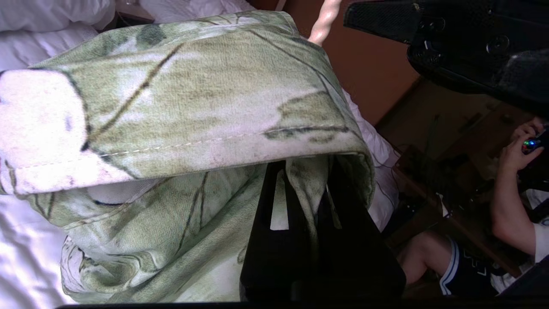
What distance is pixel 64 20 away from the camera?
2.644ft

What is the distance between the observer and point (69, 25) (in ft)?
2.737

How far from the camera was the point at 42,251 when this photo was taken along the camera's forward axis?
1.248 ft

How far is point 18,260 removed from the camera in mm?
359

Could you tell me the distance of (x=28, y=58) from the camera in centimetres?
63.9

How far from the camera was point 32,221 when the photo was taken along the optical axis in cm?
40.0

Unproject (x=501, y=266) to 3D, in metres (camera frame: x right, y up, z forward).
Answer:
(0.706, -0.336, 0.852)

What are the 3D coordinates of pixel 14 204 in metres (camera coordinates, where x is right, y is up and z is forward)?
(-0.380, -0.068, 0.403)

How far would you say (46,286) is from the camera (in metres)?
0.353

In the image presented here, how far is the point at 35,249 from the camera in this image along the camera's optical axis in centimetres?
37.7

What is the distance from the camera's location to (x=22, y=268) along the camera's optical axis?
1.168ft
